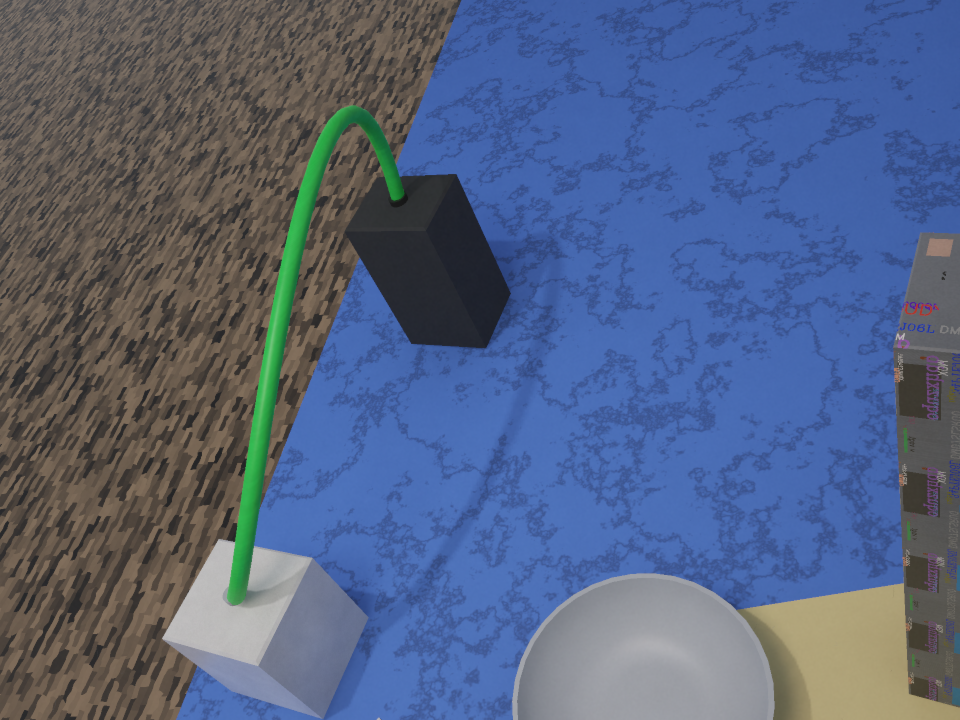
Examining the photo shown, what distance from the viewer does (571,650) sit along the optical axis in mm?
568

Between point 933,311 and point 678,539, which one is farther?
point 678,539

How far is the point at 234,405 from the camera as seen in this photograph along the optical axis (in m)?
2.150

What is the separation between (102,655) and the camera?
1801 millimetres

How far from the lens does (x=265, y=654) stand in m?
0.560

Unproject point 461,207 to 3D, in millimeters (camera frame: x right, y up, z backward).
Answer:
(-15, 121, -738)

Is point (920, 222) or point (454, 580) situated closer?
point (454, 580)

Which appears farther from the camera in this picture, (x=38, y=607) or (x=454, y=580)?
(x=38, y=607)

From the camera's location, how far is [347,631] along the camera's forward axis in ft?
2.075

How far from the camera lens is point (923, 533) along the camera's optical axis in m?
0.378

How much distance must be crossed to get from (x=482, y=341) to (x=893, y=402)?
32.0 centimetres

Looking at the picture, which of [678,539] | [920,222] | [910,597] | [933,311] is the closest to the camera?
[933,311]

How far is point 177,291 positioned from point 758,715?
2297 millimetres

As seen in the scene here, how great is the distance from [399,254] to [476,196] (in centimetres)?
23.2

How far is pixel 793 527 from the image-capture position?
0.591 m

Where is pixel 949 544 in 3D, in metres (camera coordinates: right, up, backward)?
(0.190, -0.075, -0.376)

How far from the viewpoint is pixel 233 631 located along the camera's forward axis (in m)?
0.575

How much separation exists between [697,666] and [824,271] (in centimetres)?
33.1

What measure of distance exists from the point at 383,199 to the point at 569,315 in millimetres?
182

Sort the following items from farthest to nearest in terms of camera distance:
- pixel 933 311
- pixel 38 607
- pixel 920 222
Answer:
pixel 38 607 → pixel 920 222 → pixel 933 311

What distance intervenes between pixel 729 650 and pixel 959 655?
0.415ft

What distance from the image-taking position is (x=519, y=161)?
0.951m

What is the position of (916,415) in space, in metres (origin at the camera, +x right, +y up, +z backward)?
(0.152, -0.019, -0.323)
